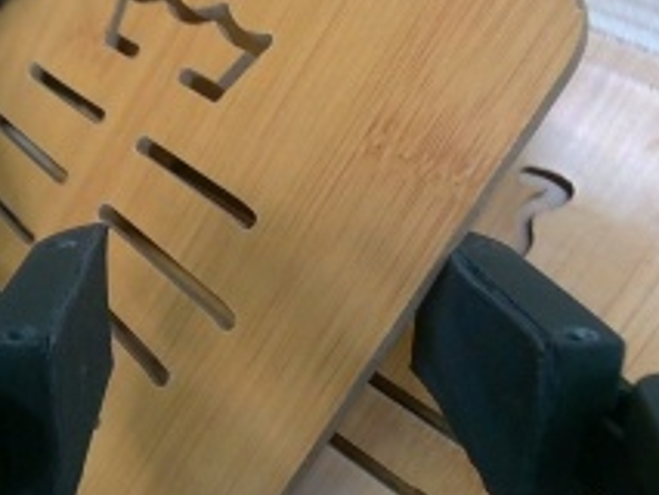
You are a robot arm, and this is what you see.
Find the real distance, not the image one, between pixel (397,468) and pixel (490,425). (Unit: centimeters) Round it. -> It's about 6 cm.
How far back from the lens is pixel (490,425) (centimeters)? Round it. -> 8 cm or so.
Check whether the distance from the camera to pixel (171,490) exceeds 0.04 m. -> yes
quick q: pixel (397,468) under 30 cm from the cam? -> yes
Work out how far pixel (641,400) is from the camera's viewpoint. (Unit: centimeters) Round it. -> Maybe 7 cm.
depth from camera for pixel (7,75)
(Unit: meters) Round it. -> It's 0.16 m away.
